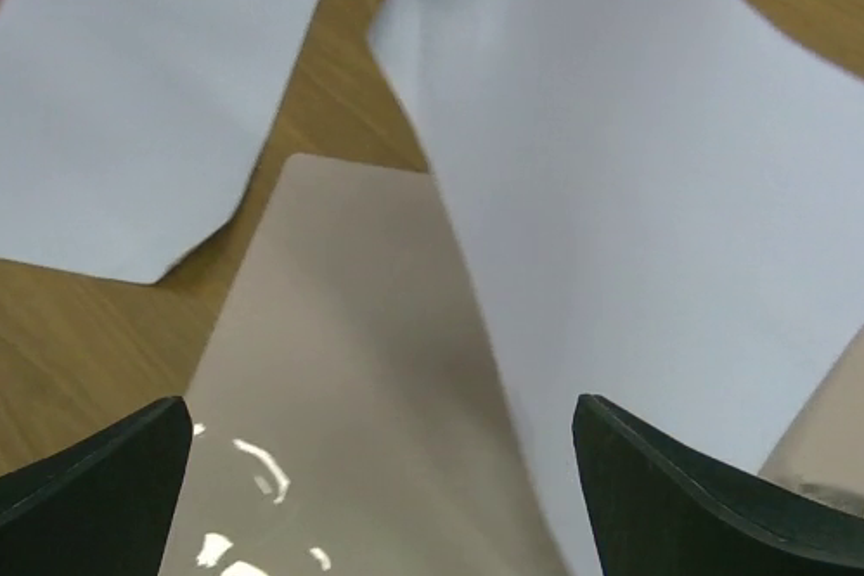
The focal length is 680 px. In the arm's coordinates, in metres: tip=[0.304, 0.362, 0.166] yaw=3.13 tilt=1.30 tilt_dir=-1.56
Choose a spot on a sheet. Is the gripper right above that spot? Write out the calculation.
Sheet: at (605, 70)
Going straight down, the gripper lands at: (419, 518)
Offset right in the image ~ 0.063 m
Offset up in the image ~ 0.098 m
Image right, in the arm's axes = (cos(yaw), sin(yaw)) = (cos(3.13), sin(3.13)) = (-1.000, 0.012)
Image up, in the arm's axes = (-sin(yaw), cos(yaw)) = (-0.012, -1.000)
Move = offset right * image right + offset up * image up = 0.063 * (-1.000, 0.012) + 0.098 * (-0.012, -1.000) = (-0.064, -0.097) m
Goal = tip + move = (0.304, 0.362) + (-0.064, -0.097) = (0.240, 0.265) m
Length of the move = sqrt((-0.064)**2 + (-0.097)**2) = 0.116 m
Lined up (within 0.02 m)? 0.116 >= 0.02, so no
